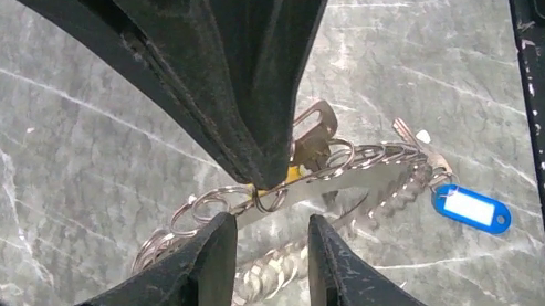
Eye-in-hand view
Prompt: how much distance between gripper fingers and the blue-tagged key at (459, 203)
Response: roughly 7.4 in

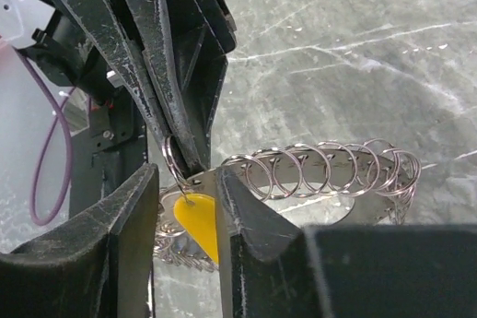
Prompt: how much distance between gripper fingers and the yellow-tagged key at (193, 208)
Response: roughly 0.7 in

